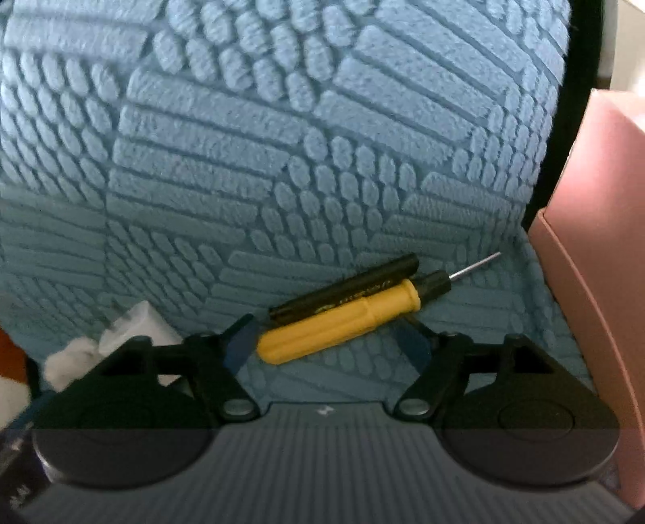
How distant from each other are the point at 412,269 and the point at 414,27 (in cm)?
12.2

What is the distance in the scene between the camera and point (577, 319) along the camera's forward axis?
0.13 meters

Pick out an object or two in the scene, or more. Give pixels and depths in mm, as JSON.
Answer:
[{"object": "black pen", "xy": [346, 288], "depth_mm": 156}]

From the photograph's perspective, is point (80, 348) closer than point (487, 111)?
No

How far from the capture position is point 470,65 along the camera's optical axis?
0.09 metres

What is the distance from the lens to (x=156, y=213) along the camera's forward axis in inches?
4.41

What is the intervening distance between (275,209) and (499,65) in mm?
119

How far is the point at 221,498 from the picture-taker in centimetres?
3.2

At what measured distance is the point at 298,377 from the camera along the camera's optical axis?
0.16 metres

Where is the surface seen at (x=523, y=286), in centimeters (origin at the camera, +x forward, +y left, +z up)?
(16.1, -12.6, -2.2)

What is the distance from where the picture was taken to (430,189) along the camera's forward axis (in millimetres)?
141

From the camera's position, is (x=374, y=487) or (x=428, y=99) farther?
(x=428, y=99)

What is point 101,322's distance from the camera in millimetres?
140

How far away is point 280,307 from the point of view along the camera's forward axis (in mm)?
156

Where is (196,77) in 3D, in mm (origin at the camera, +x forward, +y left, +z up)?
(80, 43, 57)

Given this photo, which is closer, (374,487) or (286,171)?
(374,487)

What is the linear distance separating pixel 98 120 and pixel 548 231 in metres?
0.23

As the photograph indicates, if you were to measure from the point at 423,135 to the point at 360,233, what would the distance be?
58 millimetres
